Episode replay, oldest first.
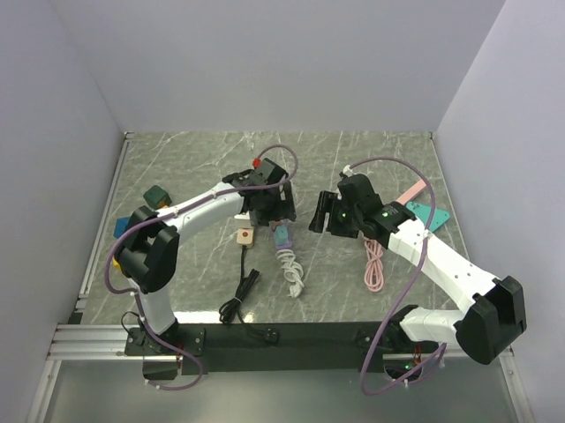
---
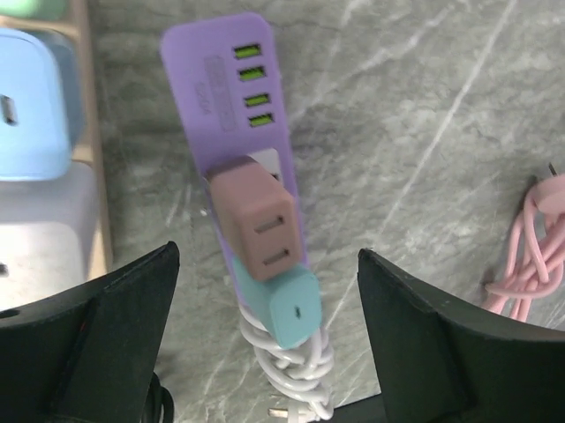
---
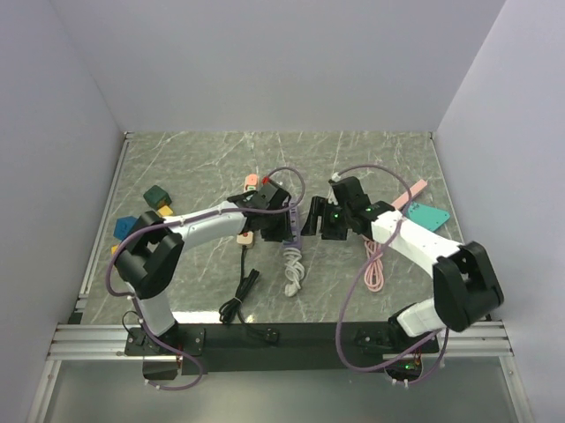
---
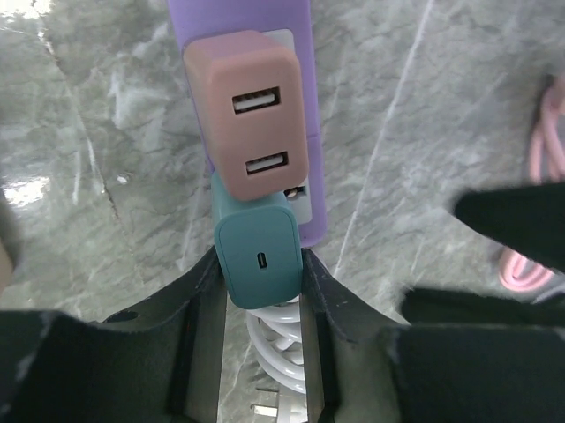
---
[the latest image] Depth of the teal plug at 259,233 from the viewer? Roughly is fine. 0.11 m
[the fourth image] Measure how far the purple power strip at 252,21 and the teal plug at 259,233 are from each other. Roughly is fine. 0.07 m
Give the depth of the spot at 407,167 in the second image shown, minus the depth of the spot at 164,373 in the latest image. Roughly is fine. 0.19 m
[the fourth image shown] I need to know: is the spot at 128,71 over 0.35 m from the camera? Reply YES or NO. NO
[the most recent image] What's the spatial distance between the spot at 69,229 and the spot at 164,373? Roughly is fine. 0.12 m
